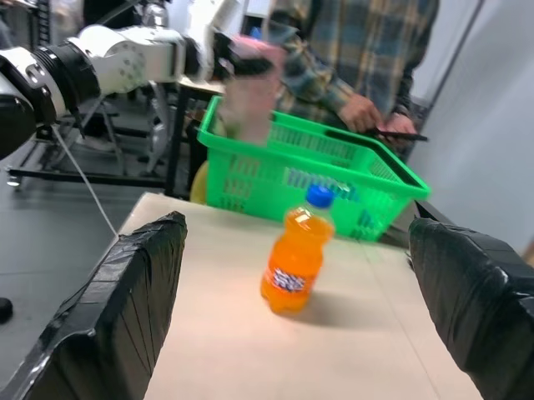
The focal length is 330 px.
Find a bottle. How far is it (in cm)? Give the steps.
Location: (295, 262)
Endpoints: (275, 312), (324, 187)
Size in pixels = √((324 - 275)² + (312 - 187)²) = 134 px
Real size ≈ 15.9 cm
Depth = focal length · real size / size in pixels = 330 · 15.9 / 134 = 39.2 cm
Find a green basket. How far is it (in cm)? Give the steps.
Location: (259, 181)
Endpoints: (208, 150), (411, 200)
Size in pixels = √((411 - 208)² + (200 - 150)²) = 209 px
Real size ≈ 35.6 cm
Depth = focal length · real size / size in pixels = 330 · 35.6 / 209 = 56.2 cm
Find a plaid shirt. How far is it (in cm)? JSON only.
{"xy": [364, 49], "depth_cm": 87.7}
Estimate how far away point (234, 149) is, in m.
0.518
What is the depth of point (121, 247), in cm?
7.3
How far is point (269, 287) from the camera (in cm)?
38.9
